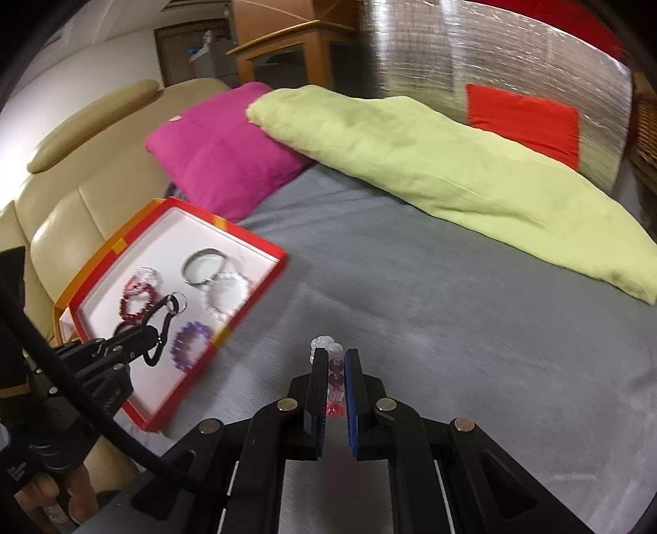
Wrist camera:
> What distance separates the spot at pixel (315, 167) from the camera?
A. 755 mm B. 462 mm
B
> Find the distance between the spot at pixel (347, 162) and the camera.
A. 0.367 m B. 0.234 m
A
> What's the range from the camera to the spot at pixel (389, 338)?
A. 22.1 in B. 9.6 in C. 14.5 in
B
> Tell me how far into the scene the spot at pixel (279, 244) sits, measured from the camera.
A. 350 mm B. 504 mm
A
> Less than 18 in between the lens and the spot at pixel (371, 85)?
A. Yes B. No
B
